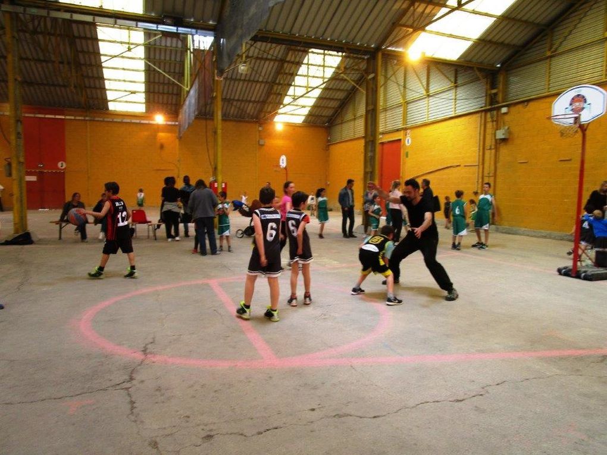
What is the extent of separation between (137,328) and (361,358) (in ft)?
8.55

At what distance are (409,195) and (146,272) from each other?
5.13m

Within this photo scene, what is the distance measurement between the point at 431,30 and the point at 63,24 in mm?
16104

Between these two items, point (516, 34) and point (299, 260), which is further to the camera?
point (516, 34)

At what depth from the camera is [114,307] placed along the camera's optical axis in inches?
214

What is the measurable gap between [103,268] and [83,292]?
3.23 ft

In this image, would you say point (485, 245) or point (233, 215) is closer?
point (485, 245)

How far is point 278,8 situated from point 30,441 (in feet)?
40.1

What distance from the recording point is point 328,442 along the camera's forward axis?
8.30 ft

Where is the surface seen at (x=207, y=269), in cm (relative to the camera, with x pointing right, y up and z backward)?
(-195, -85, -816)

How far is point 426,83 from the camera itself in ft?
63.4

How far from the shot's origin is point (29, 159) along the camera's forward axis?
902 inches

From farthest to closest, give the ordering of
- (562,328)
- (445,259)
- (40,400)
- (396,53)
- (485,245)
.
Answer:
1. (396,53)
2. (485,245)
3. (445,259)
4. (562,328)
5. (40,400)

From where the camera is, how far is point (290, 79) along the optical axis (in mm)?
23359

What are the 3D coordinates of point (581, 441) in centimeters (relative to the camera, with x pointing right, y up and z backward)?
(177, -137, -255)

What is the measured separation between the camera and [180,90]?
2344 cm

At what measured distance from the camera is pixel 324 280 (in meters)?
7.23

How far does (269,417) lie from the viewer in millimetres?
2809

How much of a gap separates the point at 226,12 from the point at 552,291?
10556 millimetres

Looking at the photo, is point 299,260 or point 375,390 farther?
point 299,260

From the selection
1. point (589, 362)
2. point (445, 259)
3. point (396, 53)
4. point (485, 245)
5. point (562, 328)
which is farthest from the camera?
point (396, 53)

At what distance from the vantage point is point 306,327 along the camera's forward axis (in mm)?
4695

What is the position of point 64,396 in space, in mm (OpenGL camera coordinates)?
(-1823, -1289, -3053)
